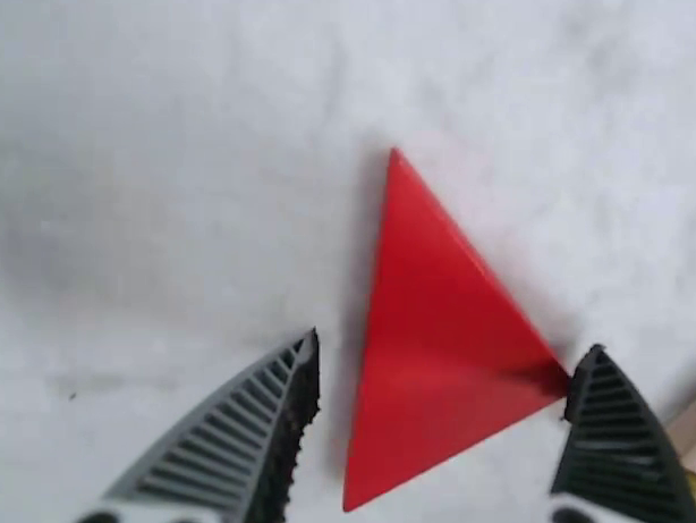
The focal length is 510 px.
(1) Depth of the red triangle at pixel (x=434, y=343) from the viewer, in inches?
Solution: 4.6 inches.
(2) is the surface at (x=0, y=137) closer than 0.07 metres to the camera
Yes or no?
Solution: No.
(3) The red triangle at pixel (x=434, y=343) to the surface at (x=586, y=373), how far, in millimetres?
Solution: 31 millimetres.
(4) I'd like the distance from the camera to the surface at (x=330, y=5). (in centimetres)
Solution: 9.3 centimetres.
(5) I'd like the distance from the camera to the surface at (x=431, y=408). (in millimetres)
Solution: 125 millimetres.
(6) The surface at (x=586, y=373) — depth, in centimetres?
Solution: 10.5 centimetres.
